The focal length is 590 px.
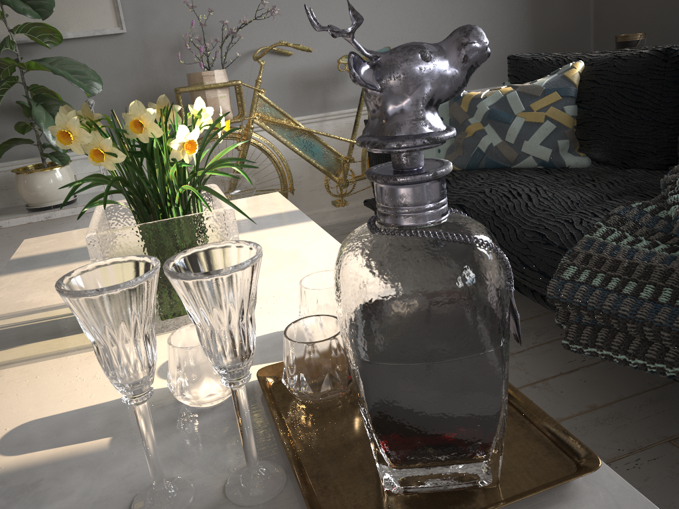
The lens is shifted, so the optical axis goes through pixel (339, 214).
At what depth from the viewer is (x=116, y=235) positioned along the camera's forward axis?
83cm

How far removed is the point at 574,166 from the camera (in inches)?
79.0

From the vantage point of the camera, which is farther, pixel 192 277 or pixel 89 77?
pixel 89 77

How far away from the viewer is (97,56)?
8.79 feet

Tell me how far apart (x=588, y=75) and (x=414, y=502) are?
6.17 feet

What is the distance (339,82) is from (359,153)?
391 millimetres

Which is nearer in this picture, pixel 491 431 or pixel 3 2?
pixel 491 431

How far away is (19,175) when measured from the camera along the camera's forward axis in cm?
246

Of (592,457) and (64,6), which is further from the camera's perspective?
(64,6)

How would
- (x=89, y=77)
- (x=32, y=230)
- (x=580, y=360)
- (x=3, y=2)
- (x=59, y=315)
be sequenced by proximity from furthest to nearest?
(x=32, y=230) → (x=89, y=77) → (x=3, y=2) → (x=580, y=360) → (x=59, y=315)

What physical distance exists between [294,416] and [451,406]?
23cm

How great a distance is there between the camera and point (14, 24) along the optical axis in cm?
253

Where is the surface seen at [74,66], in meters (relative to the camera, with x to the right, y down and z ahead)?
(-1.10, -0.62, 2.44)

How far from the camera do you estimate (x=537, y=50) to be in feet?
11.1

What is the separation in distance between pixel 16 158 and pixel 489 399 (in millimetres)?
2742

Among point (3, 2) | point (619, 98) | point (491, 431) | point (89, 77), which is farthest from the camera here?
point (89, 77)

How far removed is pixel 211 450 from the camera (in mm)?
603

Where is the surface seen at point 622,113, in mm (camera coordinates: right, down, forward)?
(915, -328, 1898)

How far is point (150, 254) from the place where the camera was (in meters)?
0.85

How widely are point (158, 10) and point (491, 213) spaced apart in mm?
1858

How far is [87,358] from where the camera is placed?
0.84m

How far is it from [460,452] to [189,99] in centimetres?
261

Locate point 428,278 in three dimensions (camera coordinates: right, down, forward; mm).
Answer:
(66, 47, 433)
